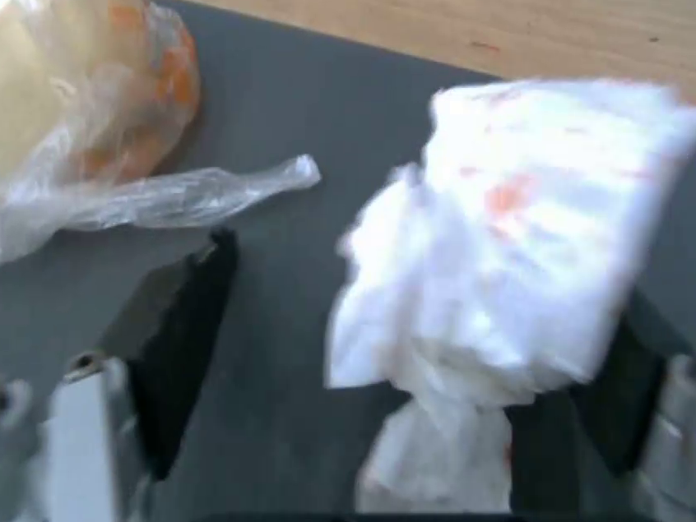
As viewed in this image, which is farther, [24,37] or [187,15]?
[187,15]

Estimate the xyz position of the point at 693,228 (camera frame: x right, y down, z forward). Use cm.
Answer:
(10.7, -0.8, 12.3)

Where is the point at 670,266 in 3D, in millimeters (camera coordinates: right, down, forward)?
(95, 1, 117)

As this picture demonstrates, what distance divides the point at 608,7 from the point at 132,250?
21.6 centimetres

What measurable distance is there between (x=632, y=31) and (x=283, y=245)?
0.563 feet

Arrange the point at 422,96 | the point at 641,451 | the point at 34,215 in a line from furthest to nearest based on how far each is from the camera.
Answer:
the point at 422,96
the point at 34,215
the point at 641,451

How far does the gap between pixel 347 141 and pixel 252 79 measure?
43 millimetres

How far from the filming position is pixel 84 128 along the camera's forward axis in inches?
4.33

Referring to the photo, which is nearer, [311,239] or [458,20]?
[311,239]

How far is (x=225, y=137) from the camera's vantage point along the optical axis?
0.14 metres

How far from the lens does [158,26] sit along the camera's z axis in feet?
0.43

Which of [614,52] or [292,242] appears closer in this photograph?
[292,242]

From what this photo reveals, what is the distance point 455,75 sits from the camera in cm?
15.1

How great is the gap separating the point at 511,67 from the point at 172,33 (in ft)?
0.42

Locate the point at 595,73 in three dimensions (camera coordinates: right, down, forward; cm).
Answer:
(10.0, -5.7, 15.9)

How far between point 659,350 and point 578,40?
129 millimetres

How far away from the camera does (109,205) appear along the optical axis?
115mm

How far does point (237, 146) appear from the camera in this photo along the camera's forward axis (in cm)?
13.5

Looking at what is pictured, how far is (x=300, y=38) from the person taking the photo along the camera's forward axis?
16.0 cm

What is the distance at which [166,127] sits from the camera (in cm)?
13.0

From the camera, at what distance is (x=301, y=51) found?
156 millimetres

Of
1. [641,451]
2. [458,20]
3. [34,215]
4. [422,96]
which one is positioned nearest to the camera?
[641,451]
